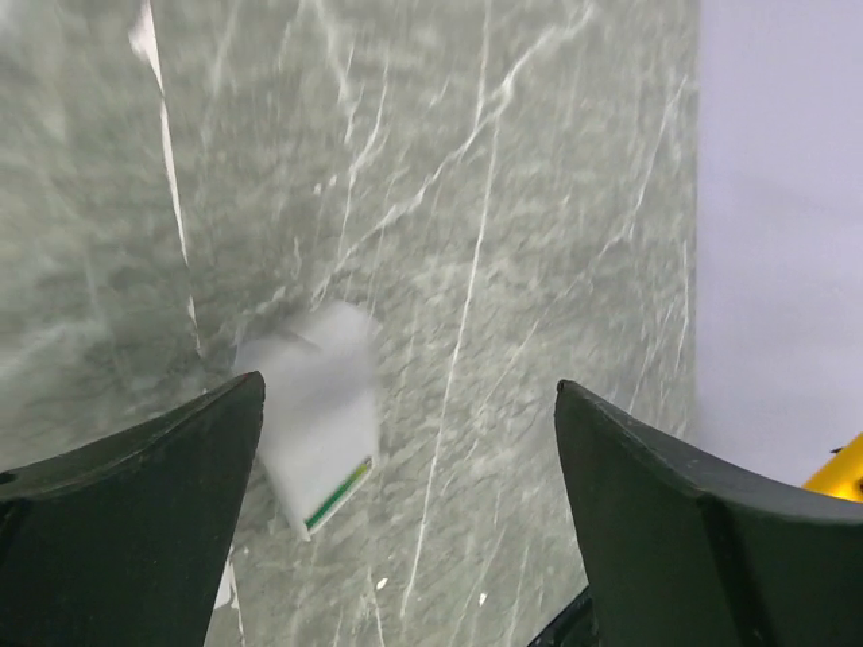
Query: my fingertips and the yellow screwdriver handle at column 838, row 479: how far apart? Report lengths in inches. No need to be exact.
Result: 7
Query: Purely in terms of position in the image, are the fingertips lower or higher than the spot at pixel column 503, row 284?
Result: lower
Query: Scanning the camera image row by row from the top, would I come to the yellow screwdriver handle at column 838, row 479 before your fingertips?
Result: no
